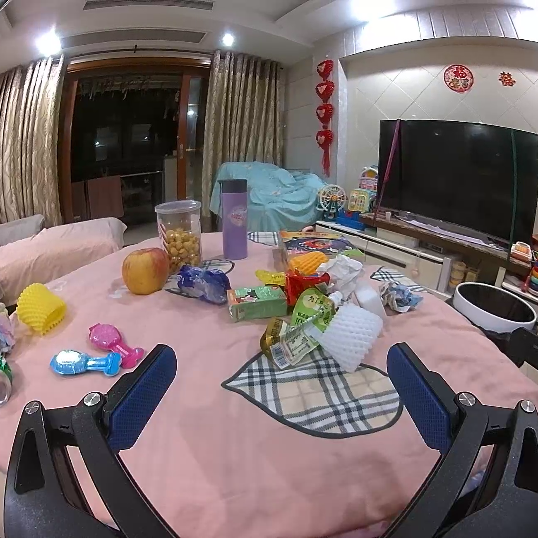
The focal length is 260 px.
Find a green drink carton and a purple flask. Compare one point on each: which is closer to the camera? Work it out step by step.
Green drink carton: at (257, 303), depth: about 36.3 cm
Purple flask: at (233, 219), depth: about 58.7 cm
Compare the depths: 36.3 < 58.7
Closer to the camera: green drink carton
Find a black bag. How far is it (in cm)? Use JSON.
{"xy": [495, 308], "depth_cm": 43.5}
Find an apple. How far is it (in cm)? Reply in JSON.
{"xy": [144, 271], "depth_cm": 39.7}
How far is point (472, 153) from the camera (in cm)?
109.5
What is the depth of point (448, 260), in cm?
127.2
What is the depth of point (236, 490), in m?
0.136
